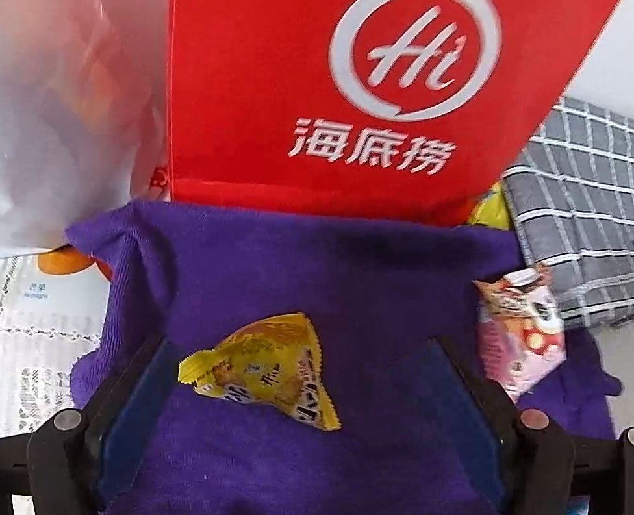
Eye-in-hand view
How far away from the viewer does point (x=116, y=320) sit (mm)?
From the viewpoint of this photo, point (x=116, y=320) is 179 millimeters away.
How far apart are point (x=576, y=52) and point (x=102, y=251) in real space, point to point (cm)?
The Euclidean distance from point (x=576, y=52) to point (x=102, y=251) measures 29.1 centimeters.
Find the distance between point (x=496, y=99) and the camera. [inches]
In this image, the depth of point (x=496, y=99) is roughly 7.6 inches.
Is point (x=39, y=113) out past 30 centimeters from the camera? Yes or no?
No
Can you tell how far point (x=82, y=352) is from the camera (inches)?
Point (x=82, y=352) is at a depth of 7.6 inches.
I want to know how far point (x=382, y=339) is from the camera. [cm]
The depth of point (x=382, y=339) is 24.7 centimeters.
